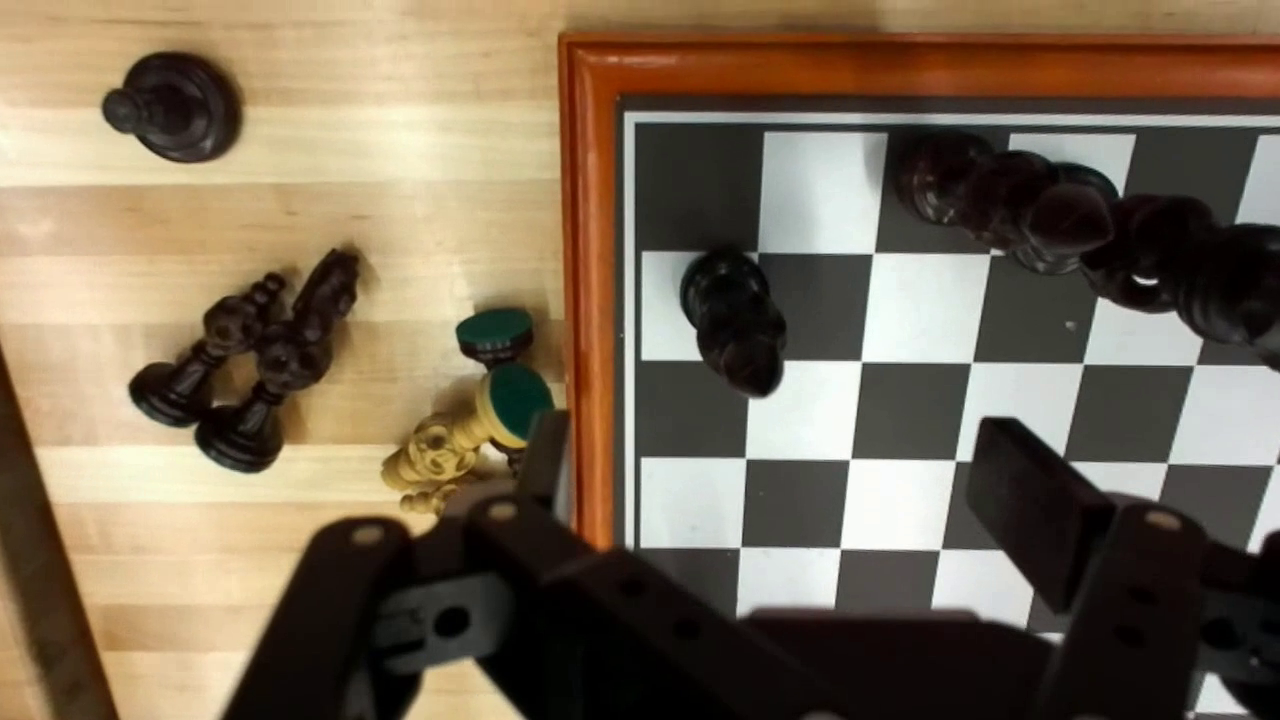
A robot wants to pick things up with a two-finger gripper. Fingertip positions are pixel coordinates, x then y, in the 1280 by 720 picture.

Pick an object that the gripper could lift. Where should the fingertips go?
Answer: [[192, 288], [356, 386]]

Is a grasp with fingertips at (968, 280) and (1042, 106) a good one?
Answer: Yes

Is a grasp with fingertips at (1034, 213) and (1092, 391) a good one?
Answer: No

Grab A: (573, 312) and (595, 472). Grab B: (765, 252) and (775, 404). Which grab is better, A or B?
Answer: B

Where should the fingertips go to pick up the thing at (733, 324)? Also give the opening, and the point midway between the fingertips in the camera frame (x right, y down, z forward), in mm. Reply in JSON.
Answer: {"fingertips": [[741, 236], [741, 423]], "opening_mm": 55, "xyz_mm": [28, -7, 205]}

